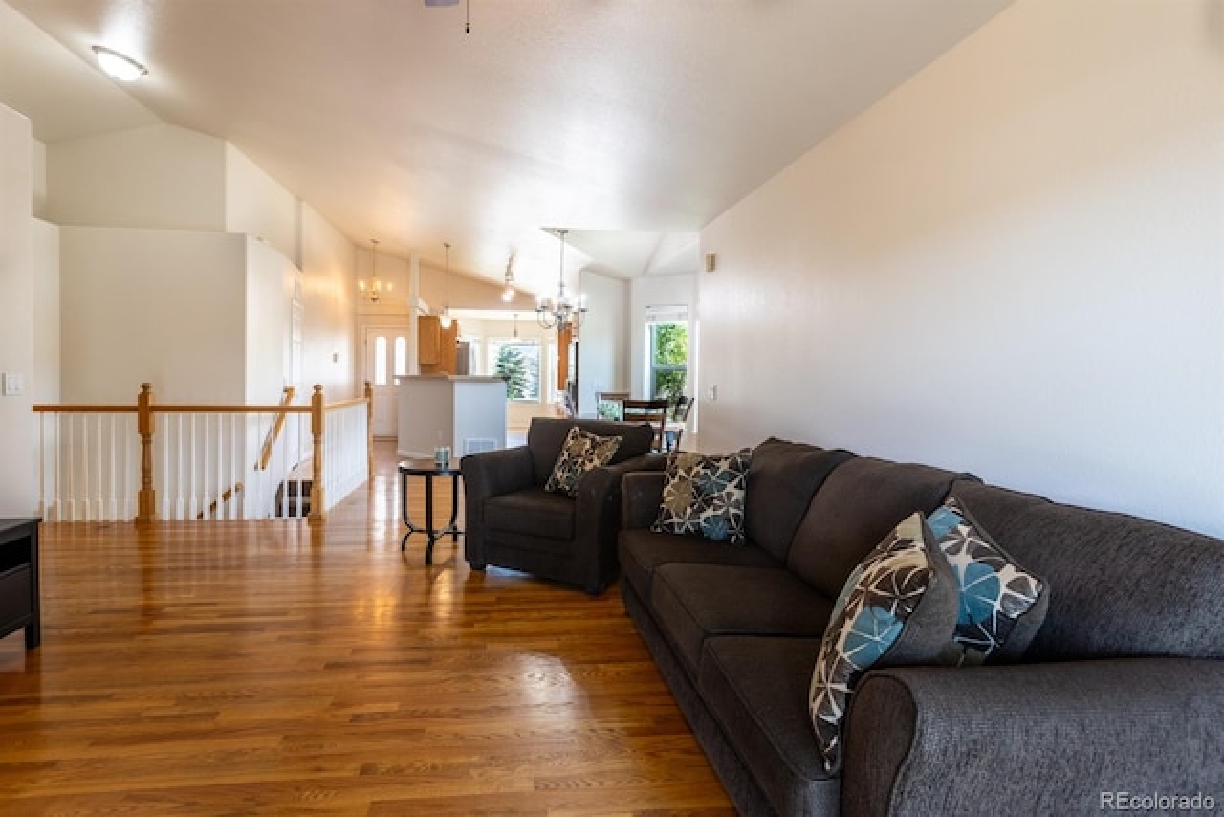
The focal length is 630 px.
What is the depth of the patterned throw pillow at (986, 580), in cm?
132.7
